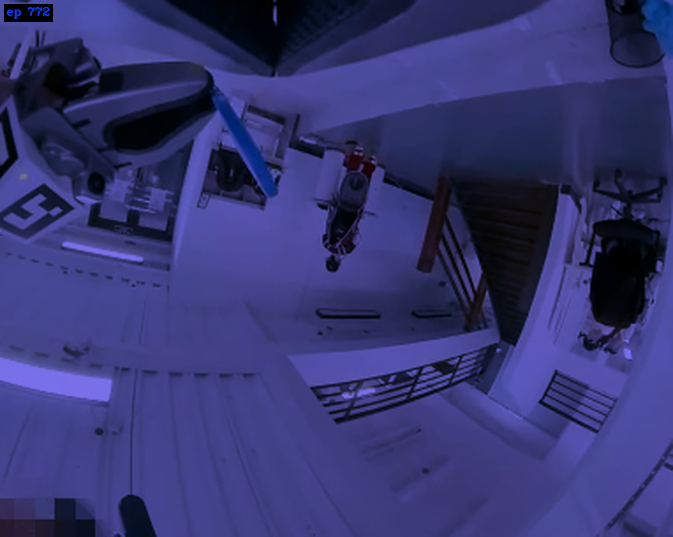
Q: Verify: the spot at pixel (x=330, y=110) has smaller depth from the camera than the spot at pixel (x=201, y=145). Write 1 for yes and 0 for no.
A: 1
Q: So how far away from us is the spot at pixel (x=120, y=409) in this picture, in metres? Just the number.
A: 1.49
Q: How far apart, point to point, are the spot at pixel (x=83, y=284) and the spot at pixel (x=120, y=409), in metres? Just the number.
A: 2.20
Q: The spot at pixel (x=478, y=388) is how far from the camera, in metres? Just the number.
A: 7.04
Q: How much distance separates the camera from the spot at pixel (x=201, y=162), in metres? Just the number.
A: 2.71
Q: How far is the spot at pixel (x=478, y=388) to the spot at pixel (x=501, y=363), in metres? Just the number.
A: 0.87
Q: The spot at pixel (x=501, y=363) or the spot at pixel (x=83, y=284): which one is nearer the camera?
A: spot at pixel (x=83, y=284)
